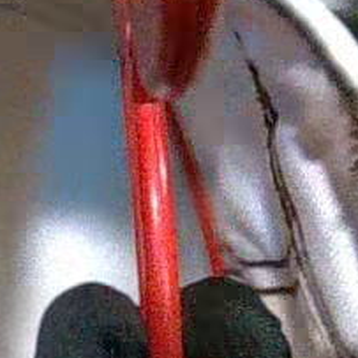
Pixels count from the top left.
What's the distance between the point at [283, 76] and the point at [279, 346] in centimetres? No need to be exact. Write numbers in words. four centimetres
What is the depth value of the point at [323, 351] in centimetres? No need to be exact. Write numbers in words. ten centimetres
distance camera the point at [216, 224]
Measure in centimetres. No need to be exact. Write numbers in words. twelve centimetres
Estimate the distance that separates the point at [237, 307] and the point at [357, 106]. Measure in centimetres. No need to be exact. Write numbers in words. three centimetres
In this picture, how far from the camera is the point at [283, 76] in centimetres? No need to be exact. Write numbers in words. nine centimetres
